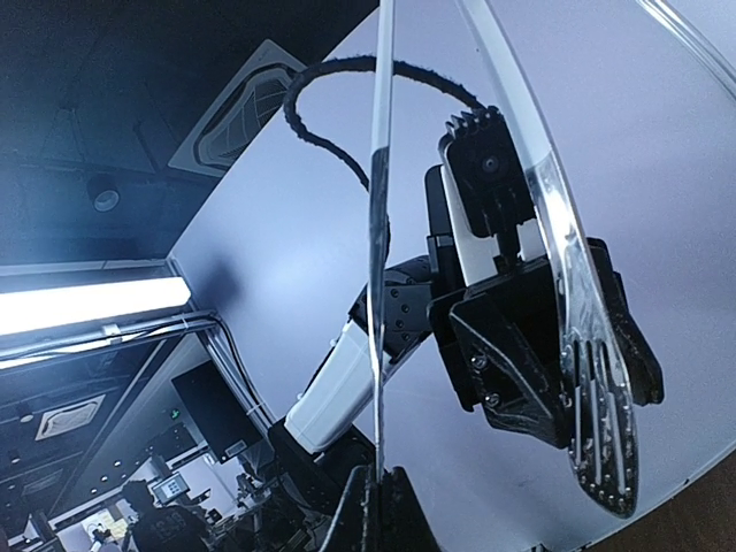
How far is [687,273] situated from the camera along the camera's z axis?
0.442m

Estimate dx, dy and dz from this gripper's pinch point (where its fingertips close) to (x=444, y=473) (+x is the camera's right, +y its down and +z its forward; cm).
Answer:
(12.0, 29.0, 51.3)

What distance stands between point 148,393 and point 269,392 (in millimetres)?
4330

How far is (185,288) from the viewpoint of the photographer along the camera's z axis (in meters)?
0.645

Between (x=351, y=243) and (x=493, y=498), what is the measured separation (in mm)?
501

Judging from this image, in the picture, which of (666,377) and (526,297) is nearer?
(526,297)

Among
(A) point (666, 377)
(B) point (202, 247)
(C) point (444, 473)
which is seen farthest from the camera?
(B) point (202, 247)

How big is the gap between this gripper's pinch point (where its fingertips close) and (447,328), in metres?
0.114

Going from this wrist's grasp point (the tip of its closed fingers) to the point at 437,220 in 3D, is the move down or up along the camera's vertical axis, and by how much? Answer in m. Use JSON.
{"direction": "up", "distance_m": 0.092}

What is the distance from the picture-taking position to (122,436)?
150.18 inches

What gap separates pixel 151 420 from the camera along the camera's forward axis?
392.9 centimetres

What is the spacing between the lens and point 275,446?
0.395 meters

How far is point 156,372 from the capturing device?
411.8cm

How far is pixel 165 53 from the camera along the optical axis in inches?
72.77

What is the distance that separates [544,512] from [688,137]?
64.5 centimetres

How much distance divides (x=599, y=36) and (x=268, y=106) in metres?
2.070

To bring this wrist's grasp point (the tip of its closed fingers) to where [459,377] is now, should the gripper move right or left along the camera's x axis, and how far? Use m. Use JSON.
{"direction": "right", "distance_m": 0.043}

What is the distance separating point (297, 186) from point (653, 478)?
0.789 m

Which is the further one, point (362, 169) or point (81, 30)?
point (81, 30)

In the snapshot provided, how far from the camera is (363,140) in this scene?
23.78 inches

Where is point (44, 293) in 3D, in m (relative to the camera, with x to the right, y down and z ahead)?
(-0.459, 0.029, 0.409)

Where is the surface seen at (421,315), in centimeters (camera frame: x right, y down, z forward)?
(3.3, 3.0, 27.2)

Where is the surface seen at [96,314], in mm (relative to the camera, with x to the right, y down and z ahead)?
(-414, 62, 479)

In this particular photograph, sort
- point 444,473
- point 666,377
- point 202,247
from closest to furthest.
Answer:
point 666,377, point 444,473, point 202,247

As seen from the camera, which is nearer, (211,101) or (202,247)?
(202,247)

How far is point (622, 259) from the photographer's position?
481 mm

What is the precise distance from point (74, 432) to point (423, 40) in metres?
5.438
